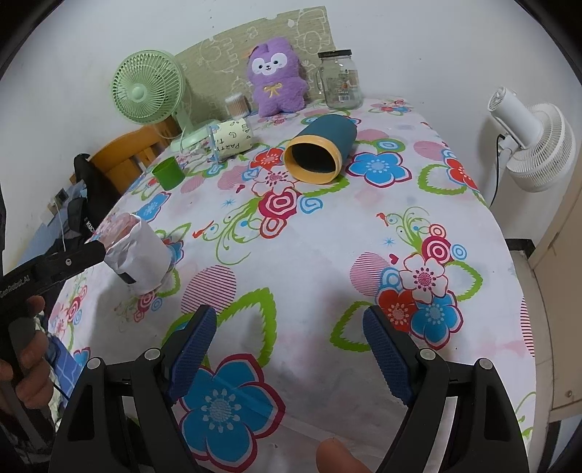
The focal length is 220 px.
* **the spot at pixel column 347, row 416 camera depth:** 0.11 metres.
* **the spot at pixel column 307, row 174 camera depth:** 0.26 metres.
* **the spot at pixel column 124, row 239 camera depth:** 0.17 metres.
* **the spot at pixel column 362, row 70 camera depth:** 0.43 metres.
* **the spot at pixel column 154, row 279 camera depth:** 0.21 metres.
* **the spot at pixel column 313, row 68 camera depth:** 0.45 metres.
